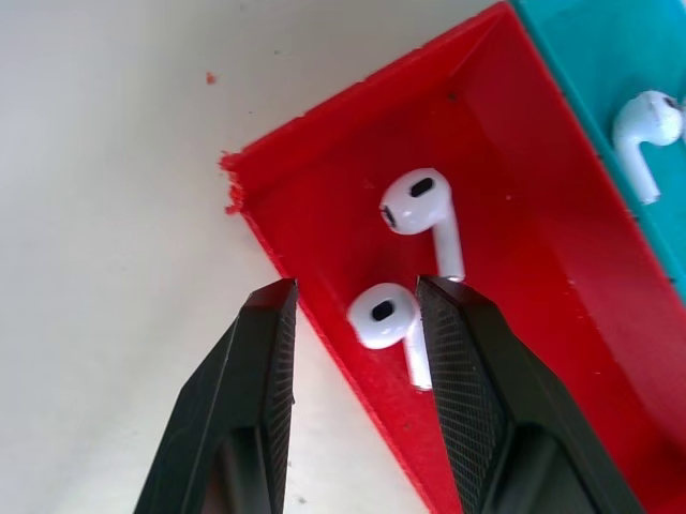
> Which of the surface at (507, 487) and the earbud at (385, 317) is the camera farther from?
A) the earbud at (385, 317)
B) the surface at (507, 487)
A
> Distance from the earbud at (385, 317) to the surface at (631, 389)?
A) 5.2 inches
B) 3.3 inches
B
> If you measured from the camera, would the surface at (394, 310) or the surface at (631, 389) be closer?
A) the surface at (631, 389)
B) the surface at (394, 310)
B
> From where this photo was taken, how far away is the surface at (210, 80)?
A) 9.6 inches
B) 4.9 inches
B
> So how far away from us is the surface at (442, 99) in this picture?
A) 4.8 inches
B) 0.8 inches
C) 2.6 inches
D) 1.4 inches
A
